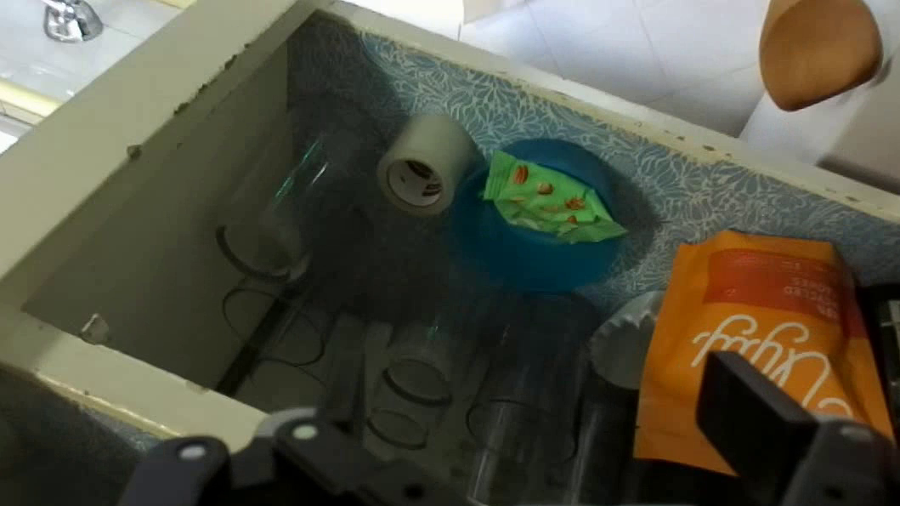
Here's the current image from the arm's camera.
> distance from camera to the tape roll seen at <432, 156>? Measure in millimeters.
427 millimeters
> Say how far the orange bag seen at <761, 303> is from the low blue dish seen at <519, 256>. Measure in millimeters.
161 millimeters
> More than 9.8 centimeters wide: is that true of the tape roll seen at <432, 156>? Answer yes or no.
no
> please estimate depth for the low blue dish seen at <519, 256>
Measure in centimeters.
46.4 centimeters
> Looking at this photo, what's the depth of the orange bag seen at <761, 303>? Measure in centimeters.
38.8 centimeters
